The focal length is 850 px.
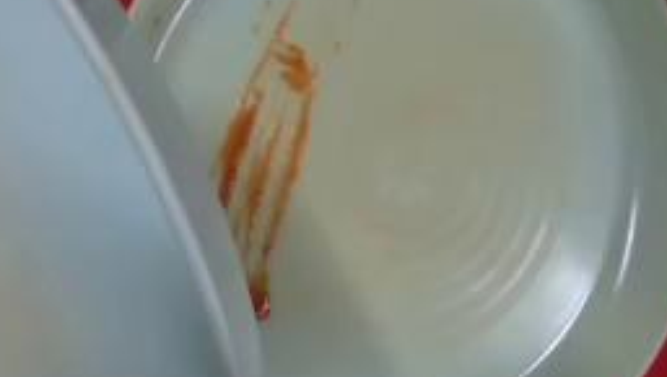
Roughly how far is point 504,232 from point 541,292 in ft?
0.072

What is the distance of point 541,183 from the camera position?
0.886 ft

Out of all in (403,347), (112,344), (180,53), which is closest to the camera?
(112,344)

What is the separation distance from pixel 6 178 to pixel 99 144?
0.016 metres

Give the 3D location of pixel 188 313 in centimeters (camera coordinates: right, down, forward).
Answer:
(-1.9, 1.6, 10.8)

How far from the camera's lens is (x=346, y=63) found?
24.4 cm

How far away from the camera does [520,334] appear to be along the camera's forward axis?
0.874ft

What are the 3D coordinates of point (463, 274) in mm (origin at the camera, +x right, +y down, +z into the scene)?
(38, 25, 261)

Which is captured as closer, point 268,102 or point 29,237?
point 29,237

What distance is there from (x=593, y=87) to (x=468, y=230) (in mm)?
62

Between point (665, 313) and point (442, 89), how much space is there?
0.309ft

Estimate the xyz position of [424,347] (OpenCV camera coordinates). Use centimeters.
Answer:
(2.6, 4.6, 25.5)

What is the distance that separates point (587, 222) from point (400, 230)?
64mm

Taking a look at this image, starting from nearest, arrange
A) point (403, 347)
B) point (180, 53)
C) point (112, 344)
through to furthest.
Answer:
point (112, 344)
point (180, 53)
point (403, 347)

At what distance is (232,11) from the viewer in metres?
0.224

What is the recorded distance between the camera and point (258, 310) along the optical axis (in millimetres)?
234

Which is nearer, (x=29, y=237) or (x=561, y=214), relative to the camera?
(x=29, y=237)

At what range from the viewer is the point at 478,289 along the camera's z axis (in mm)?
263

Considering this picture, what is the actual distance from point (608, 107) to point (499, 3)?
49 millimetres

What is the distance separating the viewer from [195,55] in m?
0.219

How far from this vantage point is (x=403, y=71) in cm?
25.2

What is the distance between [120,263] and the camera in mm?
110

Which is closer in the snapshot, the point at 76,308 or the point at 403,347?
the point at 76,308
